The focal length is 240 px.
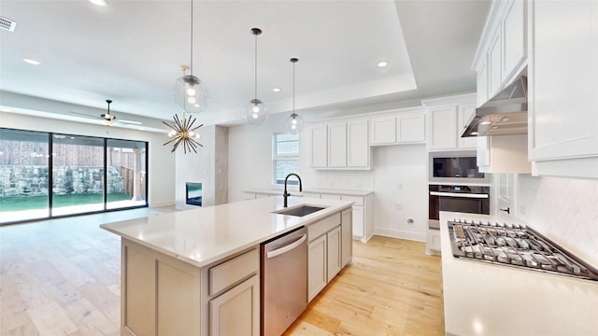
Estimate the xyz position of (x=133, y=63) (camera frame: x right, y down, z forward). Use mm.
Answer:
(-2419, -1520, 3467)

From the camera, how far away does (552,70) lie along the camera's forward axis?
2.71 ft

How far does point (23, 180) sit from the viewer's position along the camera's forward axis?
5629 mm

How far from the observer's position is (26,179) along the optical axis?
566 cm

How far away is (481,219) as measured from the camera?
2.16 meters

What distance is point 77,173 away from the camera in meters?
6.45

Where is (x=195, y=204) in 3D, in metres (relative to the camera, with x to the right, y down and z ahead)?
(-3.11, 1.11, 7.16)

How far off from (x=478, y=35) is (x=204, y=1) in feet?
8.31

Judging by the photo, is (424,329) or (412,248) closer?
(424,329)

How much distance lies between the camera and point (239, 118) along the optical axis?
6066 mm

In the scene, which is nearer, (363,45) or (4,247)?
(363,45)

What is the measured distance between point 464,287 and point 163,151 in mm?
9031

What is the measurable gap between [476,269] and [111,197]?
883cm

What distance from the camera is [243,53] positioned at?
10.3 feet

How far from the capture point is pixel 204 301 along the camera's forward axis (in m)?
1.29

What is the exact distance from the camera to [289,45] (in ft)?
9.56

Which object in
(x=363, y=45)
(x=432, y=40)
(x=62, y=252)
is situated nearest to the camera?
(x=432, y=40)

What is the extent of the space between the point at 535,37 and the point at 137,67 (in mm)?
4406

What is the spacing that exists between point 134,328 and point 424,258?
3.54 metres

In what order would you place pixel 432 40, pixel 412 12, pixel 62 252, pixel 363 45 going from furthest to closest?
1. pixel 62 252
2. pixel 363 45
3. pixel 432 40
4. pixel 412 12

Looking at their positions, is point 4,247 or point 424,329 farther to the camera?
point 4,247

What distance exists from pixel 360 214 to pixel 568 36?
3756 millimetres

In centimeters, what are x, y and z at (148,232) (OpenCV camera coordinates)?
(-107, 46, 168)
